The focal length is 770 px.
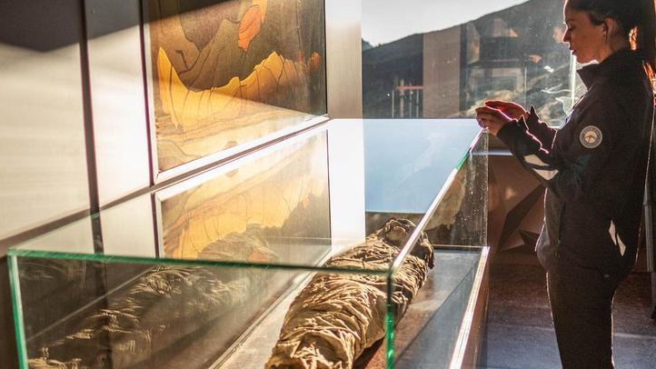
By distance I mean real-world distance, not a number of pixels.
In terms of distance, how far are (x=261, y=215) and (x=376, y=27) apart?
175 inches

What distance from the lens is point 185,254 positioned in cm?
114

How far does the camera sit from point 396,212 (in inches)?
59.0

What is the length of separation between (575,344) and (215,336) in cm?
134

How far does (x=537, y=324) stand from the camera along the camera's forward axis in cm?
406

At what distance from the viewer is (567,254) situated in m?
2.21

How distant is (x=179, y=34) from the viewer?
2.04 meters

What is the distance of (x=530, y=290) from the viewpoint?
15.3 feet

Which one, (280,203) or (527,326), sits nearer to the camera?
(280,203)

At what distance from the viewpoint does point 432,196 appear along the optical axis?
1.61m

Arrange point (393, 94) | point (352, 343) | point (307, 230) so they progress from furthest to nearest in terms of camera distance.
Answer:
point (393, 94) → point (307, 230) → point (352, 343)

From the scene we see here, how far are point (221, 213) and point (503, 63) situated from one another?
4274 mm

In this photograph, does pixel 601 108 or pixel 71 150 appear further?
pixel 601 108

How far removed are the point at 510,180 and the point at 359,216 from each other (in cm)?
366

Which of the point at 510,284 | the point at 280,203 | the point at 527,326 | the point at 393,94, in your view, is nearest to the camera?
the point at 280,203

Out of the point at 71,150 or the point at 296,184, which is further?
the point at 296,184

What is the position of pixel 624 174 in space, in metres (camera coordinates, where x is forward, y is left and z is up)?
(2.13, -0.81, 0.03)

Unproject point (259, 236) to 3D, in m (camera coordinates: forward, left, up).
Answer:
(1.34, 0.12, -0.09)

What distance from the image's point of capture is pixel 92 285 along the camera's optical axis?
3.88 feet

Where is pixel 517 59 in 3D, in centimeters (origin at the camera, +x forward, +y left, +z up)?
(548, -133, 87)

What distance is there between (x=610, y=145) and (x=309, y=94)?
1570 millimetres

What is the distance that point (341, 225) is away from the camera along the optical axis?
158 cm

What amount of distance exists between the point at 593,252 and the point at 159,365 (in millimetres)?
1341
